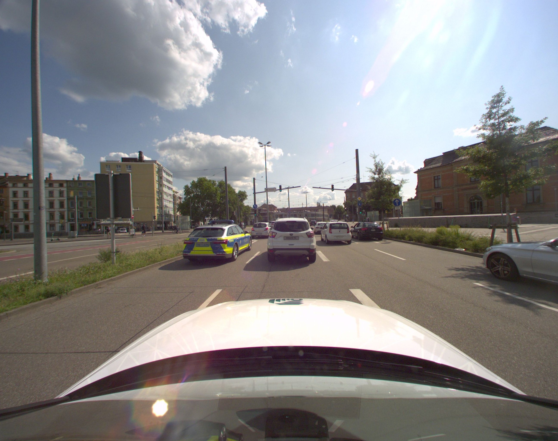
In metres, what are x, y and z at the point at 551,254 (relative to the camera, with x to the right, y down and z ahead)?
(5.46, 0.70, 4.25)

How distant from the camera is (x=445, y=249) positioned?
397 inches

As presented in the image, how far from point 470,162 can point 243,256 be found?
33.6 ft

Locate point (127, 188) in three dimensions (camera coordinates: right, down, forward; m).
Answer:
(-5.58, -1.10, 7.49)

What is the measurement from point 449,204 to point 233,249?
46.2 meters

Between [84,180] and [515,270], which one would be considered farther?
[84,180]

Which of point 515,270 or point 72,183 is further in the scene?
point 72,183

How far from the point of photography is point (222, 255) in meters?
7.25

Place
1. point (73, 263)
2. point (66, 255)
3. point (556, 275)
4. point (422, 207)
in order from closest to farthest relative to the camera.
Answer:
point (556, 275)
point (73, 263)
point (66, 255)
point (422, 207)

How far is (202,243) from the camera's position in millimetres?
7266

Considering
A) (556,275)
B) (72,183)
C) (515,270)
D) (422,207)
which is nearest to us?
(556,275)

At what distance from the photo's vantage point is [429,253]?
30.2ft

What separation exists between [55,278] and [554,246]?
450 inches

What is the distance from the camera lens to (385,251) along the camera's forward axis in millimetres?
9988

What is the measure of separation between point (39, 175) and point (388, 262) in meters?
10.3

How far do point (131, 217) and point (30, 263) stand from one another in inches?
252

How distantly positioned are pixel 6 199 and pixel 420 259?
103m

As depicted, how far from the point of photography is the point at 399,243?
13173 millimetres

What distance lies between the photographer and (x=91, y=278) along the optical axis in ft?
16.5

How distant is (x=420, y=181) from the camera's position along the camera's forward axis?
145 feet

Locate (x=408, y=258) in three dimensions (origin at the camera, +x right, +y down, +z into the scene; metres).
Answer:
(4.89, 1.51, 8.16)

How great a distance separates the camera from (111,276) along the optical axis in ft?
18.4

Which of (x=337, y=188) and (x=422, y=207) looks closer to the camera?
(x=337, y=188)
